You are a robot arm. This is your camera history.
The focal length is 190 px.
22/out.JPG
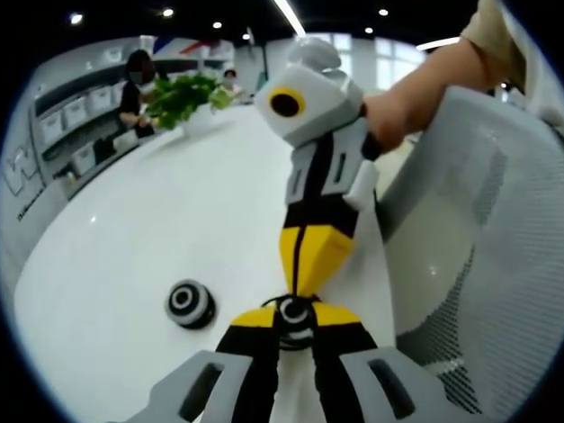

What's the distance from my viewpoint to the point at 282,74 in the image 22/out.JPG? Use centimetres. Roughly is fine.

11 cm

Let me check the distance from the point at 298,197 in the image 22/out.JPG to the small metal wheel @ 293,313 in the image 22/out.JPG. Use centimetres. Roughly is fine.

9 cm

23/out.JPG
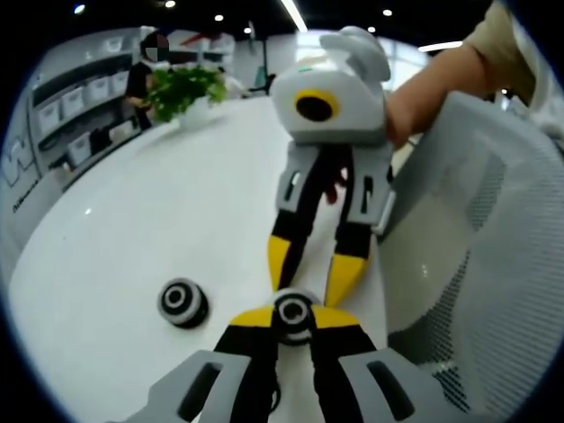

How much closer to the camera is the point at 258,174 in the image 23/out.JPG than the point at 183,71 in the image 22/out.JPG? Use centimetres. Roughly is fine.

187 cm

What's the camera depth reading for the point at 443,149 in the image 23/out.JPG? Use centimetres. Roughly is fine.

14 cm

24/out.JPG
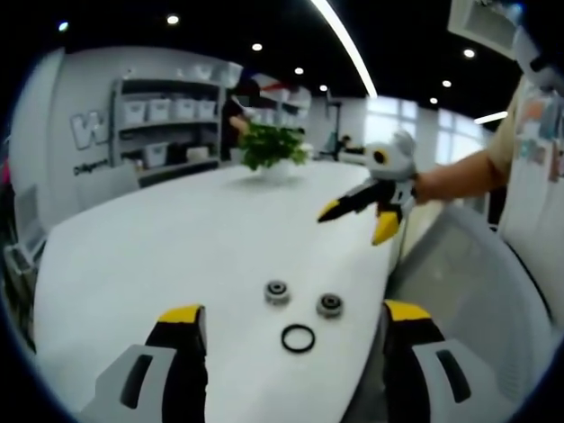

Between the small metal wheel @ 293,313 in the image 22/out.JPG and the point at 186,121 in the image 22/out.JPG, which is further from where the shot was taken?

the point at 186,121 in the image 22/out.JPG

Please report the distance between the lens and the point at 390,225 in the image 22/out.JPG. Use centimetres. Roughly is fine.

22 cm

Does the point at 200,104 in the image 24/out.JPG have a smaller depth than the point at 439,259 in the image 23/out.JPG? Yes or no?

no

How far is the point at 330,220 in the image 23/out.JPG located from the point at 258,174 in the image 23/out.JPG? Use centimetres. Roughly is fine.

15 cm

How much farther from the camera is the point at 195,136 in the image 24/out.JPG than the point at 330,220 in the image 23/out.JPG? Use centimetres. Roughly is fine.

230 cm

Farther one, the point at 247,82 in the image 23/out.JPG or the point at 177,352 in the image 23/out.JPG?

the point at 247,82 in the image 23/out.JPG

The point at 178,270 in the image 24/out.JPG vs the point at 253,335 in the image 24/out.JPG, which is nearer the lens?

the point at 253,335 in the image 24/out.JPG

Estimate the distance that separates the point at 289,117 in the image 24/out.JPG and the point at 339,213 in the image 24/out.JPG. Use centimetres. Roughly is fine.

405 cm

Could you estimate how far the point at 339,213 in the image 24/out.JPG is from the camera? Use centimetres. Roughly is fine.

31 cm

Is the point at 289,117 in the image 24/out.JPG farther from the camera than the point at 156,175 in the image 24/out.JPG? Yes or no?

yes

